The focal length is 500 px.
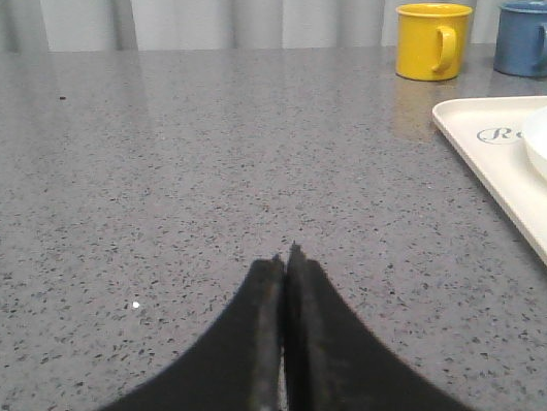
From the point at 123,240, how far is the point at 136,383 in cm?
10.3

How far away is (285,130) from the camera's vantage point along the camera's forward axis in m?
0.415

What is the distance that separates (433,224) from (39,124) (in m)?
0.347

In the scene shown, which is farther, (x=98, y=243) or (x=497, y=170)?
(x=497, y=170)

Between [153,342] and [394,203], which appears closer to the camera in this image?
[153,342]

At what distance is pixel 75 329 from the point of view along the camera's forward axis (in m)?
0.218

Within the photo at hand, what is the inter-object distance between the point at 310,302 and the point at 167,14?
25.91 inches

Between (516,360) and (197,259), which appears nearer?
(516,360)

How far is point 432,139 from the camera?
15.25 inches

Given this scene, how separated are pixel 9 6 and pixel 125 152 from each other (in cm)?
45.7

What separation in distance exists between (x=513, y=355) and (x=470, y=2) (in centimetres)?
61.7

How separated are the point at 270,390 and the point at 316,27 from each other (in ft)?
2.202

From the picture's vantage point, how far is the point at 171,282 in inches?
9.56

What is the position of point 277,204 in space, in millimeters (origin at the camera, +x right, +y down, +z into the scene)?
(2, 0, 303)

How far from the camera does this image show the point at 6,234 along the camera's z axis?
28.6 centimetres

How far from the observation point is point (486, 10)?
67.1cm

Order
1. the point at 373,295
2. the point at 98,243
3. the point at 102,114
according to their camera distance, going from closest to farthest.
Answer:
the point at 373,295 → the point at 98,243 → the point at 102,114

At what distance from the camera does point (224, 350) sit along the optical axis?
80 mm

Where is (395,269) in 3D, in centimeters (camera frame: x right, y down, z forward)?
(5.9, 3.1, 24.4)

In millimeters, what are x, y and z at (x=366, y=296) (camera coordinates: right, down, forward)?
(42, 41, 227)

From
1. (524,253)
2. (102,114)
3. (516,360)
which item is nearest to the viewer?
(516,360)

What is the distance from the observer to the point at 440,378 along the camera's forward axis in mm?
187

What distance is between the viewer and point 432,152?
0.365 m
